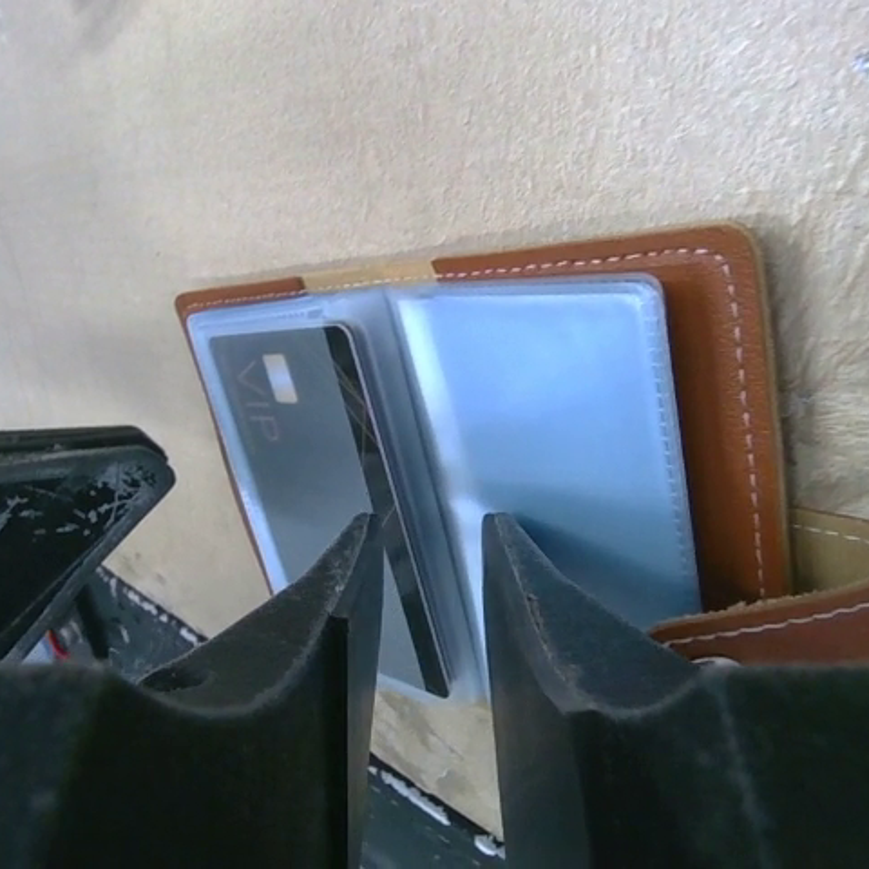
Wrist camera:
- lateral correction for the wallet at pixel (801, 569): right
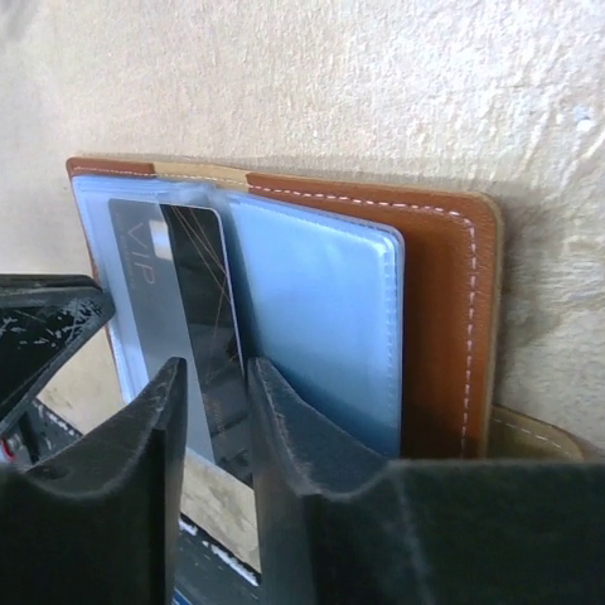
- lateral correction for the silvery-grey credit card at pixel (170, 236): left
